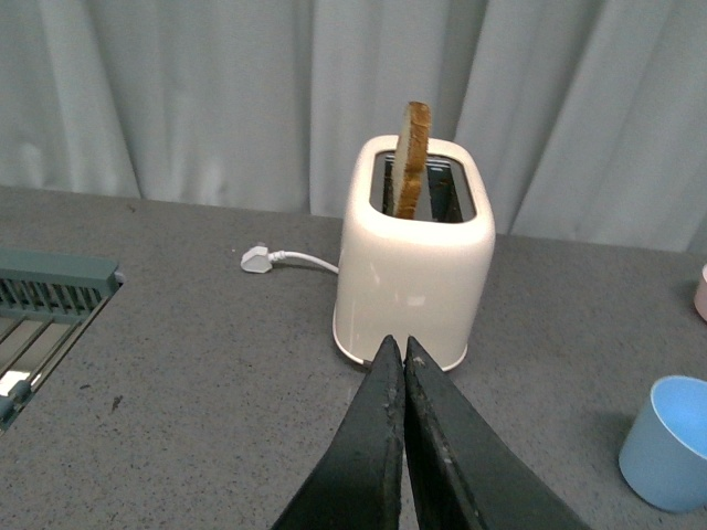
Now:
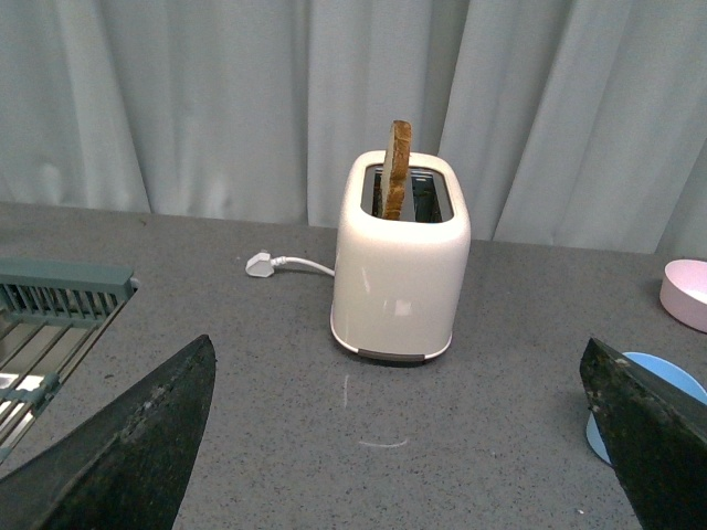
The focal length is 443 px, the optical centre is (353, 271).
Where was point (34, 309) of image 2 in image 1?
[12, 303]
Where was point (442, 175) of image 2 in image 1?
[461, 164]
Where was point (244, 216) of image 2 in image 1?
[241, 204]
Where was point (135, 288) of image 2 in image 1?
[120, 283]
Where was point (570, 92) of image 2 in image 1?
[606, 71]
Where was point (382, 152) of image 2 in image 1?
[395, 138]
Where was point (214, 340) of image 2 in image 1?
[204, 345]
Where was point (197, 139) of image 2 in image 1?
[189, 119]
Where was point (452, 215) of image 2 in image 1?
[474, 214]
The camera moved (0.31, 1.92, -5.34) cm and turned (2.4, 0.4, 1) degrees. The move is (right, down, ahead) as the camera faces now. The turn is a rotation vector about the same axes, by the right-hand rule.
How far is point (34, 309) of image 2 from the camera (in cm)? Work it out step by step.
In image 1: (12, 303)
Lens distortion: small
Without the rotation = (12, 303) rotated by (-2.4, -0.4, -1) degrees = (6, 328)
Parallax in x = 6 − 34 = -28 px
Pixels from centre = 6 − 353 = -347 px
Depth = (focal length × move right − pixels from centre × move ahead) ÷ parallax = (443 × 0.31 − (-347) × (-5.34)) ÷ (-28) = (137.33 − 1852.98) ÷ (-28) = -1715.65 ÷ (-28) = 61.3 cm
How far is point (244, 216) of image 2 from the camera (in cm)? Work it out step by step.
In image 1: (241, 204)
Lens distortion: small
Without the rotation = (241, 204) rotated by (-2.4, -0.4, -1) degrees = (237, 225)
Parallax in y = 225 − 216 = 9 px, too small to triangulate
Depth by eye ≈ 75.6 cm
